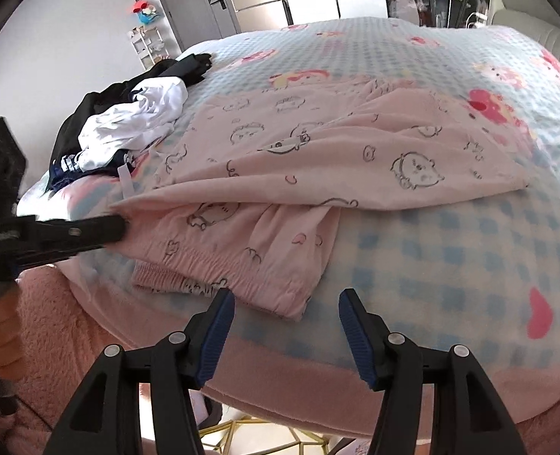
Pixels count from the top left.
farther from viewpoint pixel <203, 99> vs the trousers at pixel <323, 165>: Pixel <203, 99>.
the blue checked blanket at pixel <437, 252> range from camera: 123mm.
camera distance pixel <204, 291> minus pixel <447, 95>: -99mm.
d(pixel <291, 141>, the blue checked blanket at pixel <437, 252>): 128mm.
